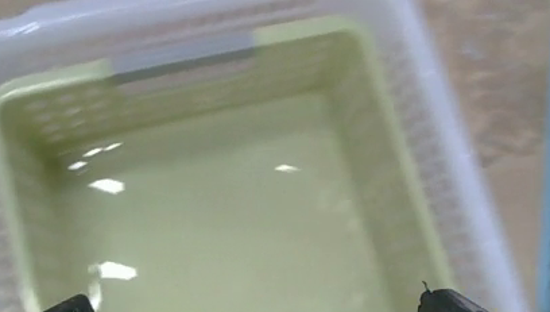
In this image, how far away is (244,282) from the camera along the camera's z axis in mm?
377

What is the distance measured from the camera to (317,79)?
0.391 meters

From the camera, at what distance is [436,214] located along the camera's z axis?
1.034 ft

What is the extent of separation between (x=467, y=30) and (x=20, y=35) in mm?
317

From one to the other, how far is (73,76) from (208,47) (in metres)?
0.071

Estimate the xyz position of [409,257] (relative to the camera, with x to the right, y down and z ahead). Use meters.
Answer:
(0.080, 0.060, 0.338)

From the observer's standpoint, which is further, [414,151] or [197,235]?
[197,235]

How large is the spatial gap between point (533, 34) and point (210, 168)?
276mm

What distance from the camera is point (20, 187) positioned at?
30.6 centimetres

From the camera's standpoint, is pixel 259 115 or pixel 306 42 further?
pixel 259 115

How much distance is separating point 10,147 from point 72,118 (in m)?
0.043

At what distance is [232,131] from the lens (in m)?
0.404

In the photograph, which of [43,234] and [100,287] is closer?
[43,234]

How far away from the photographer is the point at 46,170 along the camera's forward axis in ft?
1.198

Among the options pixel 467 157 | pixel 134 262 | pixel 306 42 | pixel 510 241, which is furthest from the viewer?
pixel 510 241

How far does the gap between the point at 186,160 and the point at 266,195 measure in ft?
0.192

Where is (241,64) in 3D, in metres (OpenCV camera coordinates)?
(-0.019, -0.052, 0.339)

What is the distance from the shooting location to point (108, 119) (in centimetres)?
35.6

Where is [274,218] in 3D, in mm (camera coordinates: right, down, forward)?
(0, 43, 391)

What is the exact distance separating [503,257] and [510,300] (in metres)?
0.022

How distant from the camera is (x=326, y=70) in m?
0.380

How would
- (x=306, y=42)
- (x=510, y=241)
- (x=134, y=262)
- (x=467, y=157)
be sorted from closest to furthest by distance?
(x=467, y=157) < (x=306, y=42) < (x=134, y=262) < (x=510, y=241)

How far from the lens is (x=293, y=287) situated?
380mm
